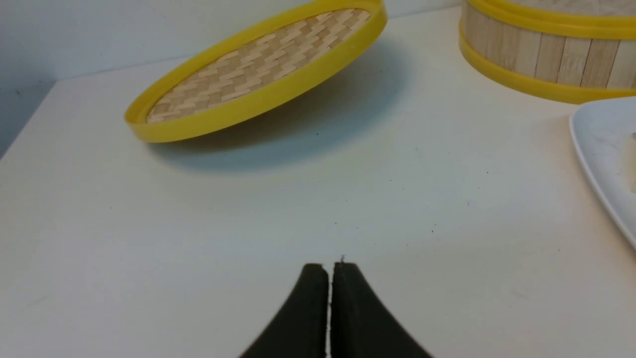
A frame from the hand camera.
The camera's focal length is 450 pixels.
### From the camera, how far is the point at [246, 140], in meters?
0.41 meters.

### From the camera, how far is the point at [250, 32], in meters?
0.54 meters.

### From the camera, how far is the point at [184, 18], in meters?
0.54 meters.

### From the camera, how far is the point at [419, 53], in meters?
0.48 meters.

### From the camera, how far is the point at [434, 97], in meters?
0.42 meters.

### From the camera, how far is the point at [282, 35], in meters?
0.52 meters.

